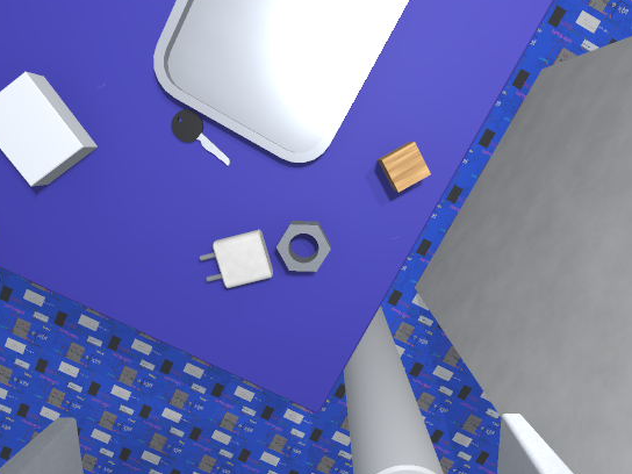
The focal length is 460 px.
Distance of the box at (35, 129) from the lens? (in cm) Number only. Answer: 35.1
Distance of the tray at (278, 51) from the lens? (in cm) Number only. Answer: 35.9
Distance of the surface at (205, 271) from the lens? (in cm) Number only. Answer: 39.6
